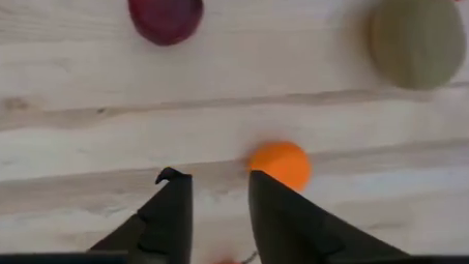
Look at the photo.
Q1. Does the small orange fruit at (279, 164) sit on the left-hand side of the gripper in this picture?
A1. No.

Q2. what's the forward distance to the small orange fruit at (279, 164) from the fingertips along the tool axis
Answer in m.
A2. About 0.113m.

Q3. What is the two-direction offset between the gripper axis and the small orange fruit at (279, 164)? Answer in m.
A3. Right: 0.053m and down: 0.051m.

